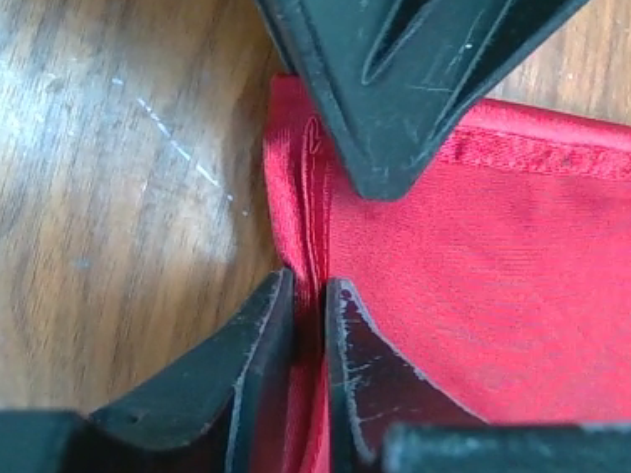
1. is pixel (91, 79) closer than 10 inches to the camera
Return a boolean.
True
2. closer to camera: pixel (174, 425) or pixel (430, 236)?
Pixel (174, 425), it seems.
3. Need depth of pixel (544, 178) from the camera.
Pixel (544, 178) sits about 7 inches away.
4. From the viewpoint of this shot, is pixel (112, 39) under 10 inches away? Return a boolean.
True
